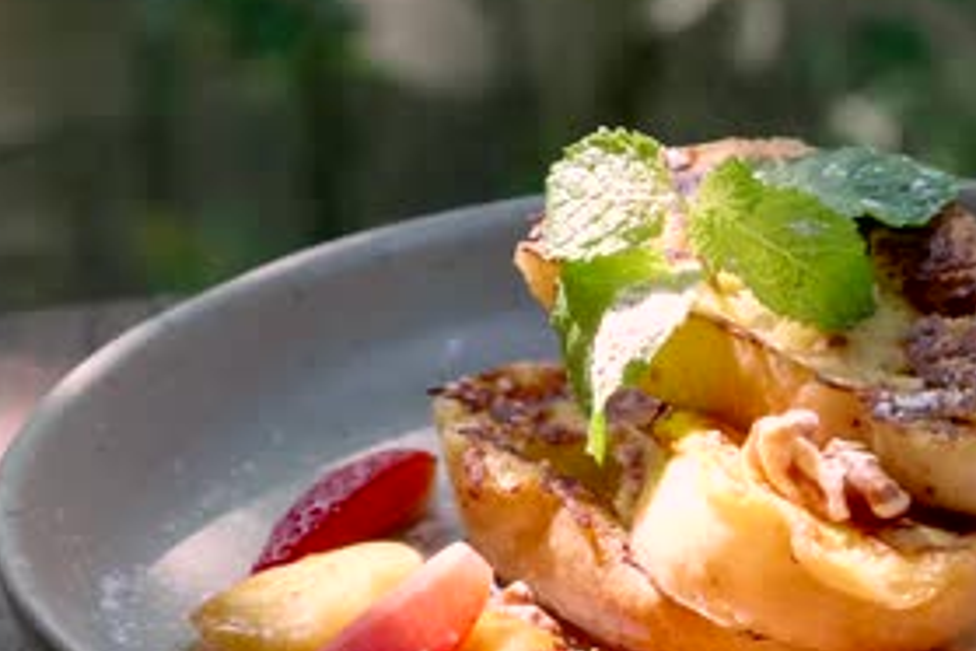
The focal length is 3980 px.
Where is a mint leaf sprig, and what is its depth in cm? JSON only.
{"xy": [725, 236], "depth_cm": 58.2}
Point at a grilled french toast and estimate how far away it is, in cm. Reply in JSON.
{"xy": [921, 372], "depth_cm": 57.4}
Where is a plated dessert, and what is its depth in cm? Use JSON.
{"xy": [823, 519], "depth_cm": 55.6}
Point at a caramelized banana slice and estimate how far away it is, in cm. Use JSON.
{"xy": [292, 614], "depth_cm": 55.8}
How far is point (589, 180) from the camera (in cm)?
59.9
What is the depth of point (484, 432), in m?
0.60
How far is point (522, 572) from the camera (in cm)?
58.9
